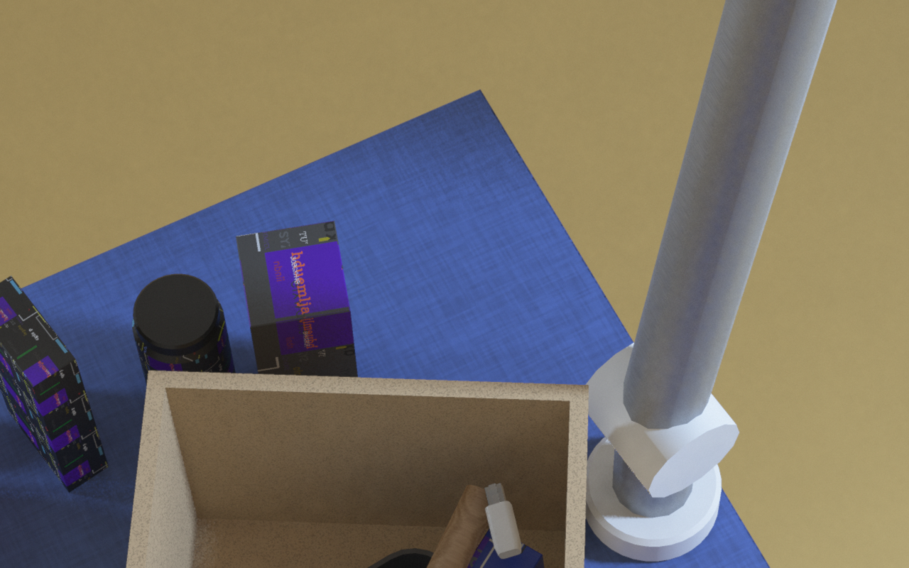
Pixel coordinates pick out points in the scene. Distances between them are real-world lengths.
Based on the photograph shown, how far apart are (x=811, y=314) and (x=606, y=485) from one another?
1.12m

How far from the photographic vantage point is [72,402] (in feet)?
6.49

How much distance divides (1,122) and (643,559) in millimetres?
1445

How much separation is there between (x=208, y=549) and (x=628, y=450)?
342 mm

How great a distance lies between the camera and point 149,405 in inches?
73.51

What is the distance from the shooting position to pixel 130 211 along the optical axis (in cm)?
318.9

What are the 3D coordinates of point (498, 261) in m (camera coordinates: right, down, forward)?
(0.035, -0.018, 2.168)

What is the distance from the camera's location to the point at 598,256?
3.15 metres

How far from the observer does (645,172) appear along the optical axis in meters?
3.20

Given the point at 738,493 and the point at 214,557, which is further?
the point at 738,493

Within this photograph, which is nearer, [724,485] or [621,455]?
[621,455]

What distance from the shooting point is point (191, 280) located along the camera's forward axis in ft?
6.64

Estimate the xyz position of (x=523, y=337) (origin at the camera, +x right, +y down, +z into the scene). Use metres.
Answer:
(0.054, 0.042, 2.135)

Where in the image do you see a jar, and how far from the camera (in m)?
(181, 327), 2.006 m

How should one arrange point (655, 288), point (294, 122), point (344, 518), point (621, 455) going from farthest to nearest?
1. point (294, 122)
2. point (344, 518)
3. point (621, 455)
4. point (655, 288)

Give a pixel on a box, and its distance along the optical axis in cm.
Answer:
(46, 390), 194.0 cm

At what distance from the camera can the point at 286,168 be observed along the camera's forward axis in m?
3.21

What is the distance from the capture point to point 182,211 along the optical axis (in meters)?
3.19

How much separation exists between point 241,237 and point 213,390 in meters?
0.14
